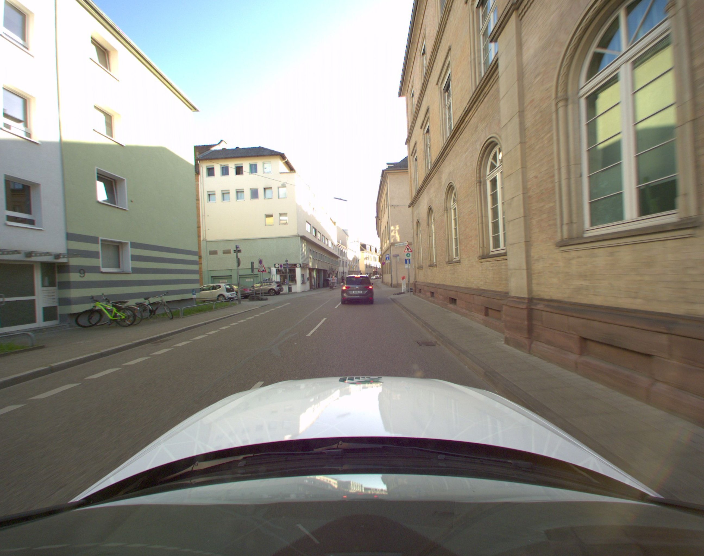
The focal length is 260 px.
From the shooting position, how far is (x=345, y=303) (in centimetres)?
1422

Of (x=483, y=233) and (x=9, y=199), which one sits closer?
(x=483, y=233)

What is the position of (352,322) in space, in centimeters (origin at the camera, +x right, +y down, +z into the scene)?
(-15, 154, 889)

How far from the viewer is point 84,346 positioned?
6.79 m

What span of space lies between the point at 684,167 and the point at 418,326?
6354 millimetres

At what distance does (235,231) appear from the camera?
30053 millimetres

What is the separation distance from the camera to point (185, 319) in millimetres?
11112

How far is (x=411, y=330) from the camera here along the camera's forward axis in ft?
24.6

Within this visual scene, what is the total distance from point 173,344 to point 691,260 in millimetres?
9387

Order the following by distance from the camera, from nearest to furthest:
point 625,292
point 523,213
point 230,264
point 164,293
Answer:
point 625,292 → point 523,213 → point 164,293 → point 230,264

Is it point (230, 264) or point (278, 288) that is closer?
point (278, 288)

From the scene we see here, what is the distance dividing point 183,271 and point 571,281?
56.0ft

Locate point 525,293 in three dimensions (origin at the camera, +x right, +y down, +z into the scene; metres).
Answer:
(2.96, 0.30, 4.62)

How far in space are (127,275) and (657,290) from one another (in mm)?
15714

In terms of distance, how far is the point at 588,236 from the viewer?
365 cm

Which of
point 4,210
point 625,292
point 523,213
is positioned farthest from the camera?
point 4,210

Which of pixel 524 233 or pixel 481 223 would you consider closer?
pixel 524 233

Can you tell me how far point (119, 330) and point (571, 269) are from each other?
491 inches

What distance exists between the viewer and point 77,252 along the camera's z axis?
31.1 feet

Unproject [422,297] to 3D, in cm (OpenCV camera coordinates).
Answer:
(366, 116, 1468)

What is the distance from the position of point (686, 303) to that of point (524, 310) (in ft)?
6.94

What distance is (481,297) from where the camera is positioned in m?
7.05

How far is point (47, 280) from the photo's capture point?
352 inches
